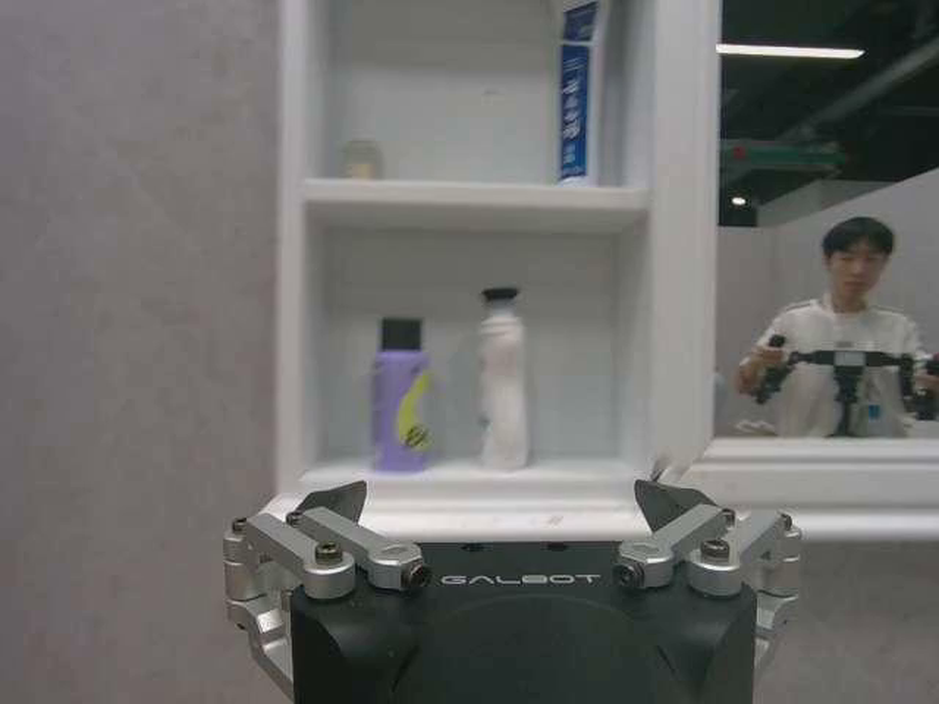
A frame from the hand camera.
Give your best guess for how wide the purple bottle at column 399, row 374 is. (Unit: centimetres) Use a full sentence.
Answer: The breadth of the purple bottle at column 399, row 374 is about 4.2 centimeters.
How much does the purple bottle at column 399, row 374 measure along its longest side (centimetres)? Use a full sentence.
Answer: A ruler laid along the purple bottle at column 399, row 374 would read about 12.0 centimeters.
